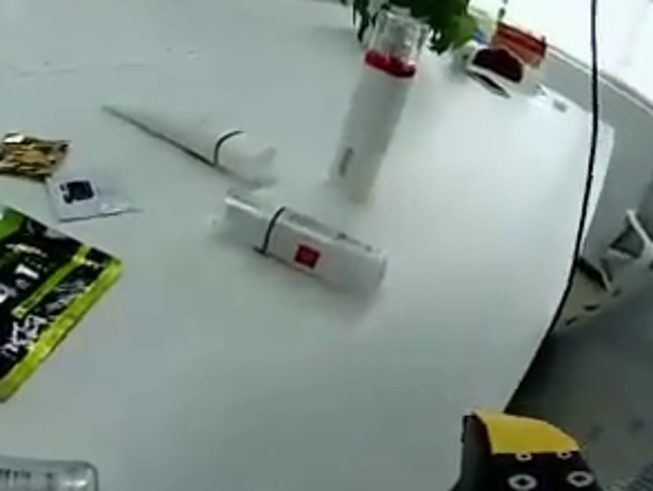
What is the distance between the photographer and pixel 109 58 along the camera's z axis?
1.789ft

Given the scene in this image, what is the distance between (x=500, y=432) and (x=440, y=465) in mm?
154

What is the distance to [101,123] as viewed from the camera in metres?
0.40

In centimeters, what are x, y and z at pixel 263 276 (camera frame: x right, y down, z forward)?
(-4.2, 2.1, 31.1)

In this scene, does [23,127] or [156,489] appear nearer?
[156,489]

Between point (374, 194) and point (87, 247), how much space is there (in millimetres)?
276

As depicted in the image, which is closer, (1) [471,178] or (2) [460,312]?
(2) [460,312]

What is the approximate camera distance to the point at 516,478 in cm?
8.4

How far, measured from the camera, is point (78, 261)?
257 mm

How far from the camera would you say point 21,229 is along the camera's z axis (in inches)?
10.07

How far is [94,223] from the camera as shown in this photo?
0.29 m

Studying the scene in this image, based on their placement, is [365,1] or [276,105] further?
[365,1]

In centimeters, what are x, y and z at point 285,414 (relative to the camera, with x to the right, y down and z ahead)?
(-1.8, 8.8, 23.3)

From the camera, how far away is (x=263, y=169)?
420 mm

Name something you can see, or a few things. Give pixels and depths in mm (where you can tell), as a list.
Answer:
- clear sachet (81, 198)
- white tube (194, 143): 396 mm
- gold sachet (23, 156): 320 mm

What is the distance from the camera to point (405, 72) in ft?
1.21

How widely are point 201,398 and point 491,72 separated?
1.56m

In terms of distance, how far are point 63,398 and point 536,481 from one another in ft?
0.66
